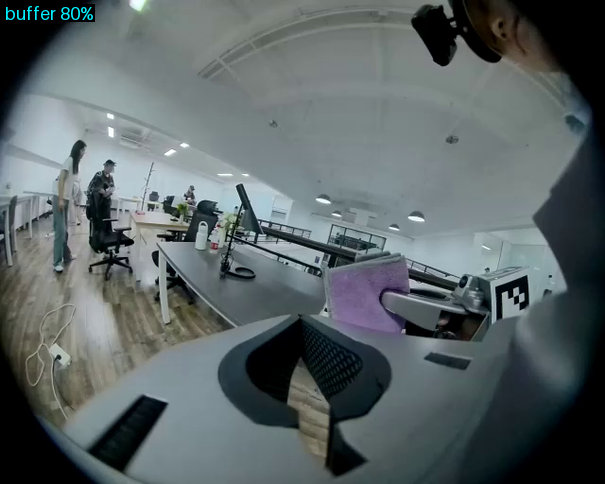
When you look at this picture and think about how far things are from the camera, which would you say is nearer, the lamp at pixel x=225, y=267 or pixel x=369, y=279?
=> Pixel x=369, y=279
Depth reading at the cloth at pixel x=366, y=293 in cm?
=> 17.8 cm
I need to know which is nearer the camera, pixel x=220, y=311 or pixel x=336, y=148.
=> Pixel x=220, y=311
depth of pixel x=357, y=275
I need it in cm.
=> 18.4 cm
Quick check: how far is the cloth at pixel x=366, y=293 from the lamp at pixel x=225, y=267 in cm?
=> 81.1 cm
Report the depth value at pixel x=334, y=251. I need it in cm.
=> 119.5 cm
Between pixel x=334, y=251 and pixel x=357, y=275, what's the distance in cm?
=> 103.0 cm
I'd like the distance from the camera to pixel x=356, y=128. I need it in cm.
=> 247.7 cm
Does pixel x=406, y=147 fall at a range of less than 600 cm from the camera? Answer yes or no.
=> Yes
